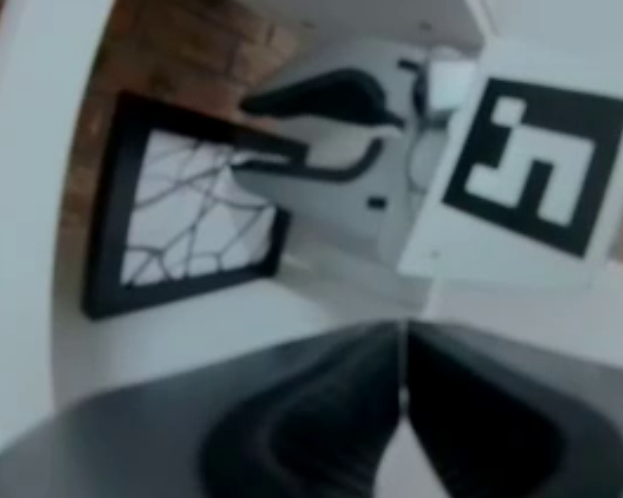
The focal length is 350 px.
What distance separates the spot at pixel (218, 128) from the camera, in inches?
about 7.8in
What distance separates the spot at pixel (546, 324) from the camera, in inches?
about 19.6in
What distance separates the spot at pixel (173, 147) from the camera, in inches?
about 7.1in
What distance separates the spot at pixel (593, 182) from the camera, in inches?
about 3.1in
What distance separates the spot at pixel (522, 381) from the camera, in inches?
about 2.6in
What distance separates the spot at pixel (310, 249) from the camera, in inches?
about 13.8in
